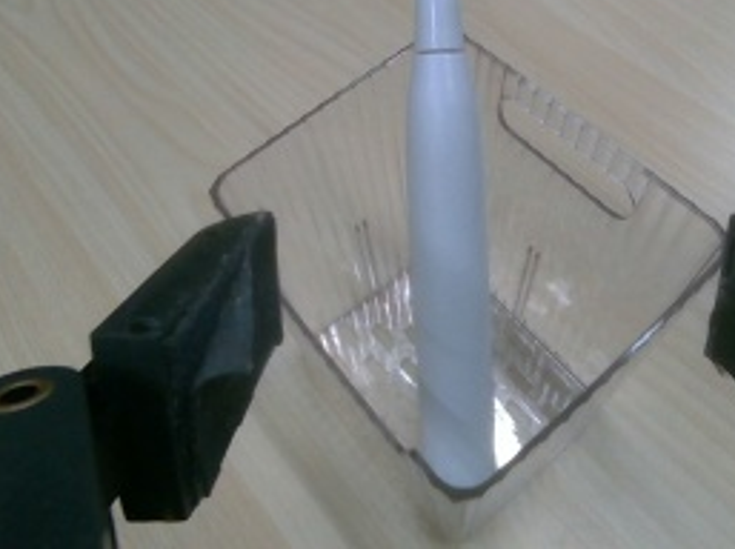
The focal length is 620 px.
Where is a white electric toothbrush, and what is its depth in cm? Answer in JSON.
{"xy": [447, 278], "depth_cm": 18.4}
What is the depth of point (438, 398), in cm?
19.0
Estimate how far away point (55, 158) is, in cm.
31.4
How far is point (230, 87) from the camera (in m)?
0.345
